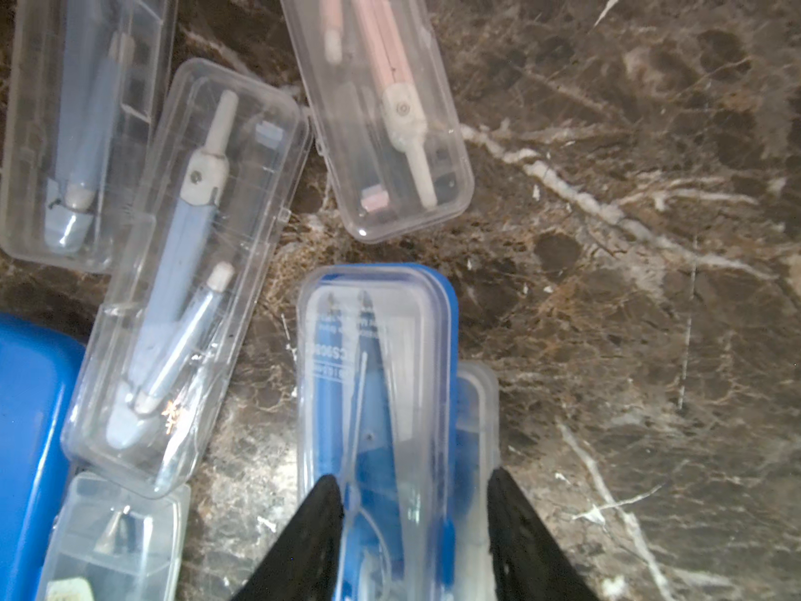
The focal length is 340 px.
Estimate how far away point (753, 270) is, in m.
0.118
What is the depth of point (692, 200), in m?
0.118
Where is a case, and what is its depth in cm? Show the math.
Location: (230, 148)
Opposite edges: (122, 484), (253, 79)
Size in pixels = √((253 − 122)² + (484 − 79)²) = 426 px
Actual size ≈ 14.5 cm
Depth = focal length × actual size ÷ size in pixels = 340 × 14.5 ÷ 426 = 11.6 cm
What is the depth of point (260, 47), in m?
0.125
